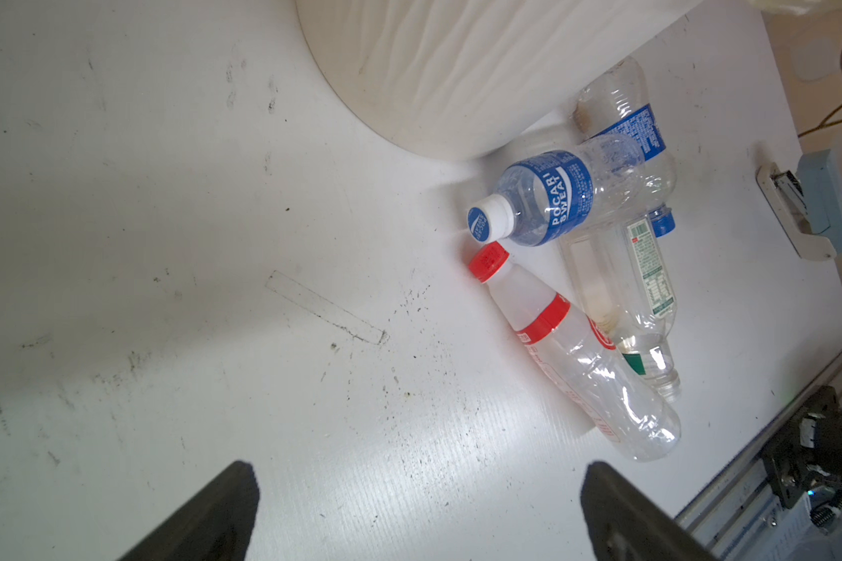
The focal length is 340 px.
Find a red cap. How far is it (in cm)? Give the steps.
Pixel: (490, 258)
Edges: (473, 275), (502, 247)
Size in the image = √((502 − 473)² + (275 − 247)²) = 40 px
True size ≈ 2.9 cm
Depth = focal length × true size ÷ size in the image = 340 × 2.9 ÷ 40 = 24.6 cm
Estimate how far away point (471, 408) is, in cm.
26.0
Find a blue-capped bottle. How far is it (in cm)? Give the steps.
Pixel: (563, 189)
Edges: (544, 153), (568, 231)
Size in the image = √((568 − 544)² + (231 − 153)²) = 82 px
True size ≈ 5.7 cm
Depth = focal length × true size ÷ size in the image = 340 × 5.7 ÷ 82 = 23.6 cm
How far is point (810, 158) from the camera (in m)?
0.425
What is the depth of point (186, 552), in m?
0.068
